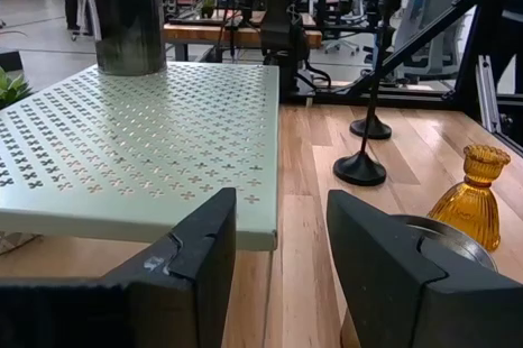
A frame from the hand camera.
**In the direction the gripper is pointing, would moving 5.1 in take the fingertips beyond the silvery cylindrical holder at pixel [130, 39]?**
No.

**Which lateral direction should the end effector move to get clear of the silvery cylindrical holder at pixel [130, 39]?**
Right.

**which vertical way in the frame should the gripper move to line up with the silvery cylindrical holder at pixel [130, 39]?**
Up.

